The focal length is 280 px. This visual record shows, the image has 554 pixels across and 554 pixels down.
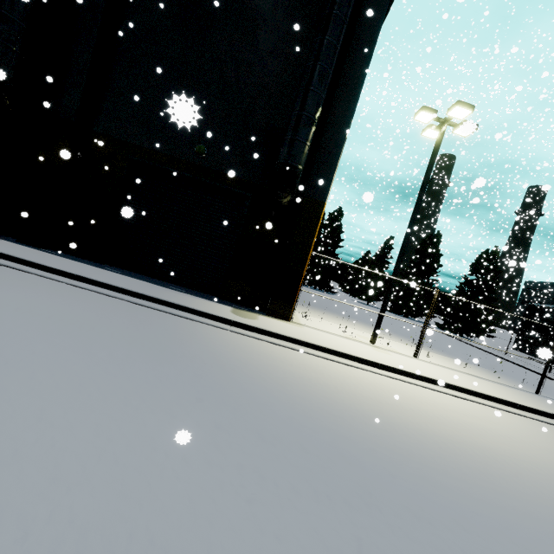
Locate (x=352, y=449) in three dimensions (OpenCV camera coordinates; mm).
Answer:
(1166, 2659, 4266)

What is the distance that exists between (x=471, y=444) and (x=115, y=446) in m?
6.60

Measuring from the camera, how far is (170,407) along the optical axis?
13.0 ft

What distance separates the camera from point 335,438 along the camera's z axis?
4.42 metres

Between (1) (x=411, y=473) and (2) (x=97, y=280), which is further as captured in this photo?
(2) (x=97, y=280)

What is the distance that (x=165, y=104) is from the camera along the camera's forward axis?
10.9 meters

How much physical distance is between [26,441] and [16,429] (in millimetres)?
216

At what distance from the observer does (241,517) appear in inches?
104

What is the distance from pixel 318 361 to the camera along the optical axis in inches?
321

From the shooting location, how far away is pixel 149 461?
2.95m

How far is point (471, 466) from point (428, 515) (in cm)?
219

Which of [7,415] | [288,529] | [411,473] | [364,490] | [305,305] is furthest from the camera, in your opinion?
[305,305]

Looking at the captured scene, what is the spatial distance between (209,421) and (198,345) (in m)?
2.81

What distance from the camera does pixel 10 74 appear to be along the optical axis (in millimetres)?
9125

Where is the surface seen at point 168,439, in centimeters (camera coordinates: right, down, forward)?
(-131, 195, 333)

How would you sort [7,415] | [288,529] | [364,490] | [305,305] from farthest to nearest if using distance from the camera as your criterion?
[305,305] > [364,490] > [7,415] > [288,529]

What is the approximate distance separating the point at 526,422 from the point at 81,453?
11.4m

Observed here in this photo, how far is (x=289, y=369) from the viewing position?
22.4 ft

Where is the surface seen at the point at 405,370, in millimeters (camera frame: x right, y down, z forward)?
(4231, 3063, 9117)

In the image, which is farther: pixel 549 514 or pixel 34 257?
pixel 34 257

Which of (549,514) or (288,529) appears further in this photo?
(549,514)

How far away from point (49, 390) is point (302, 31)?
1393 cm

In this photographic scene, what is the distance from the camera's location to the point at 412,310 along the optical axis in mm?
43969
